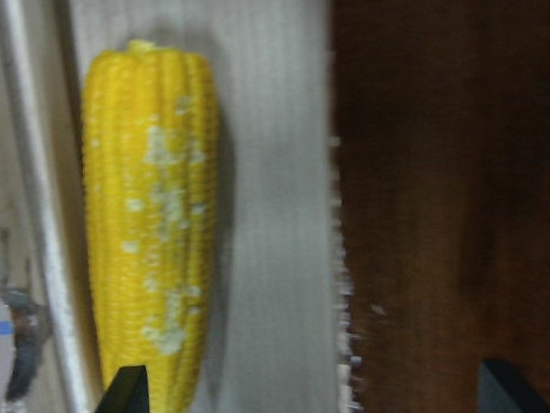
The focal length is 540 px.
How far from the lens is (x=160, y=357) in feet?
0.720

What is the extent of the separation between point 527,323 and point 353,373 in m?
0.059

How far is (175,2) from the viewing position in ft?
0.741

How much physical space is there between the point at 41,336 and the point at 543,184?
0.614 feet

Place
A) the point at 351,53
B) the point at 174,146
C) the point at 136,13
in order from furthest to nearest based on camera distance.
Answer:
the point at 136,13 → the point at 174,146 → the point at 351,53

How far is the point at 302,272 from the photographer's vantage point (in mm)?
261

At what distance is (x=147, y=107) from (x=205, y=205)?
0.045m

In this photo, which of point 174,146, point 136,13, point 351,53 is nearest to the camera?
point 351,53

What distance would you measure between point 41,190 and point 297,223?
11.3 centimetres

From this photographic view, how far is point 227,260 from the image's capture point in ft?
0.843

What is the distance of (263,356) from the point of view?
272 mm

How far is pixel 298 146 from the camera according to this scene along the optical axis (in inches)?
9.67

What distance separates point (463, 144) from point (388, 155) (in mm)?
23

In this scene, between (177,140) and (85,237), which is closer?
(177,140)

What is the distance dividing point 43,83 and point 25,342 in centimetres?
9.8

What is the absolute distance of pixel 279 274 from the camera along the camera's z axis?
0.261 metres

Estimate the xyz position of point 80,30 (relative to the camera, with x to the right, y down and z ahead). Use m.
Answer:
(-0.082, -0.075, 0.225)

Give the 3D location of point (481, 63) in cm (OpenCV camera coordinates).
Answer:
(6.1, -4.2, 15.8)

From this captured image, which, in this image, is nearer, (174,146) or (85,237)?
(174,146)

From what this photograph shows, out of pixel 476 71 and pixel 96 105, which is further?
pixel 96 105

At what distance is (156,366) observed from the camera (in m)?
0.221

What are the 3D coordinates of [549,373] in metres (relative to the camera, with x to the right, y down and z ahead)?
(0.092, 0.056, 0.184)

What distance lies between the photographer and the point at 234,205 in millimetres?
250
